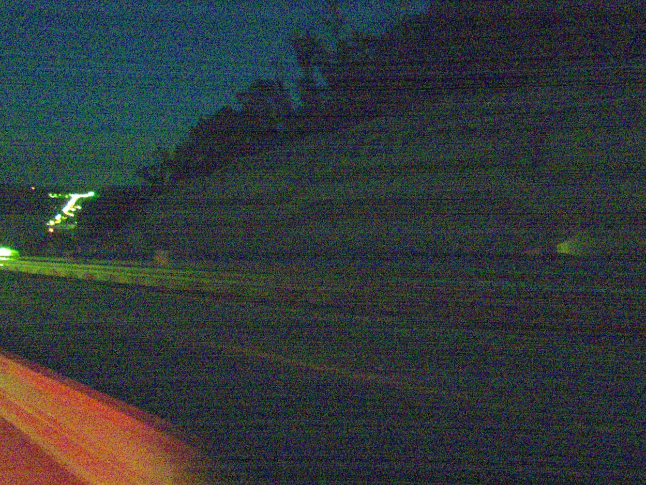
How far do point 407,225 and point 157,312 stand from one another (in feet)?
152

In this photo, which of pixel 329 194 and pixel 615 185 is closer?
pixel 615 185

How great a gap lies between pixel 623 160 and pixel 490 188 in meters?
11.6

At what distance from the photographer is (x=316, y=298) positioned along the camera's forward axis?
1245 centimetres

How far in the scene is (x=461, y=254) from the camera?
166 feet

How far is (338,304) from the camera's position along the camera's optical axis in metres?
12.0

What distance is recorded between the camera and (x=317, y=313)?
420 inches

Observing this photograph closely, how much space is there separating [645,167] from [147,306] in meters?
44.3

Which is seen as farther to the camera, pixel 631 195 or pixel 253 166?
pixel 253 166

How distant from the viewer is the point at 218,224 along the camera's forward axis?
257 ft

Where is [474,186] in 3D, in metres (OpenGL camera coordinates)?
(15.79, 5.69, -50.67)

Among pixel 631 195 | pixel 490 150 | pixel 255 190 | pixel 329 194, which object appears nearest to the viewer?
pixel 631 195

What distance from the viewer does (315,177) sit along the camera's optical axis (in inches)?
2573

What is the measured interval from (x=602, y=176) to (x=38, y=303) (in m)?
45.3

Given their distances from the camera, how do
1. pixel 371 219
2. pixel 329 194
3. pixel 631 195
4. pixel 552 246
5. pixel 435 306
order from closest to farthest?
pixel 435 306 < pixel 631 195 < pixel 552 246 < pixel 371 219 < pixel 329 194

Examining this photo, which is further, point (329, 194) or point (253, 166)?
point (253, 166)

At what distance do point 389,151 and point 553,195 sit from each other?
20.2 metres

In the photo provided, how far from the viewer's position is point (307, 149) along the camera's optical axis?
69109 mm

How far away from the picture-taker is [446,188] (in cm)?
5268

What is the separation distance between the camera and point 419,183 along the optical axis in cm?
5504

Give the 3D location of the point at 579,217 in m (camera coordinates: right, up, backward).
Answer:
(23.18, 2.23, -44.15)

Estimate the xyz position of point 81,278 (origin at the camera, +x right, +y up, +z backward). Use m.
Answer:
(-11.25, -1.62, -22.23)

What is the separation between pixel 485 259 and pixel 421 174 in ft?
46.0
